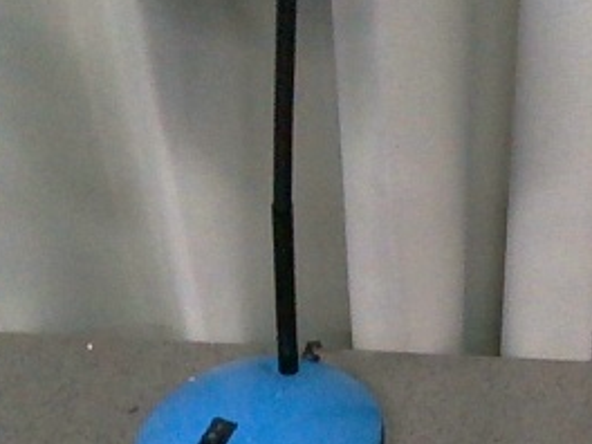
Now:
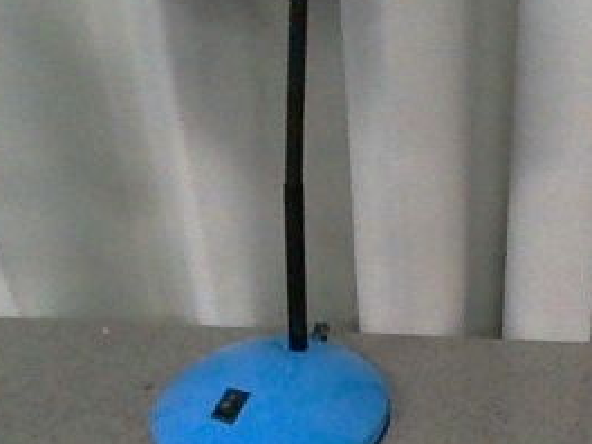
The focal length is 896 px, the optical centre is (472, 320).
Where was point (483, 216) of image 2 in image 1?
[481, 230]
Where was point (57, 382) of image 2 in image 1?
[38, 403]
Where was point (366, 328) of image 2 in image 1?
[360, 345]
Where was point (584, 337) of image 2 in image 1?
[585, 356]
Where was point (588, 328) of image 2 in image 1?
[590, 346]
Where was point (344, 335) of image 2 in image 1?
[336, 352]
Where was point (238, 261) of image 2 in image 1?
[227, 275]
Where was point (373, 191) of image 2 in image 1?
[366, 206]
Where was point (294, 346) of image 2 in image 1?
[285, 369]
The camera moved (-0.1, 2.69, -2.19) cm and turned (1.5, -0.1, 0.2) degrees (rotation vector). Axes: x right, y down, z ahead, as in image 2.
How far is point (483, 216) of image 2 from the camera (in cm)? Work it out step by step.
In image 1: (481, 230)
Lens distortion: small
With the camera's turn undone = (481, 230) rotated by (-1.5, 0.1, -0.2) degrees = (482, 254)
Parallax in y = 254 - 216 = 38 px
Pixels from centre = 254 - 320 = -66 px
Depth = (focal length · move down - pixels from centre · move ahead) / parallax = (896 · 2.69 - (-66) · (-2.19)) / 38 = (2410.24 - 144.54) / 38 = 2265.7 / 38 = 59.6 cm
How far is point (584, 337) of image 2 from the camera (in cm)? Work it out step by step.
In image 1: (585, 356)
Lens distortion: small
With the camera's turn undone = (585, 356) rotated by (-1.5, 0.1, -0.2) degrees = (587, 379)
Parallax in y = 379 - 337 = 42 px
Pixels from centre = 379 - 320 = 59 px
Depth = (focal length · move down - pixels from centre · move ahead) / parallax = (896 · 2.69 - 59 · (-2.19)) / 42 = (2410.24 - (-129.21)) / 42 = 2539.45 / 42 = 60.5 cm
